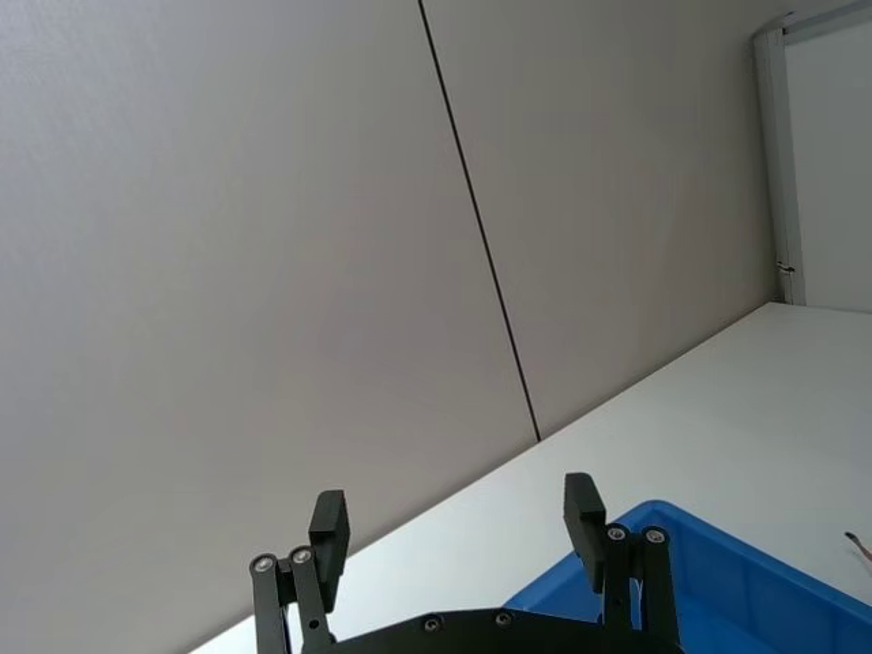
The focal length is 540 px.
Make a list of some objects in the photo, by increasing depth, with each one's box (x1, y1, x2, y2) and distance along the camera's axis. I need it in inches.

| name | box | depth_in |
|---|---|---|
| blue plastic bin | [507, 501, 872, 654] | 13.0 |
| whiteboard | [785, 22, 872, 311] | 23.5 |

